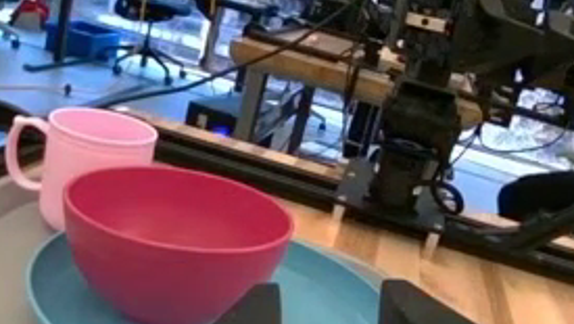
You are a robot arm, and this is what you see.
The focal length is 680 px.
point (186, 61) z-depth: 5.19 m
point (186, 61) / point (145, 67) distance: 0.46 m
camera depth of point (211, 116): 2.82 m
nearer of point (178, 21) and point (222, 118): point (222, 118)
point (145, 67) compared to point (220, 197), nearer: point (220, 197)
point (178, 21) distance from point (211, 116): 2.53 m
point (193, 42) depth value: 5.14 m
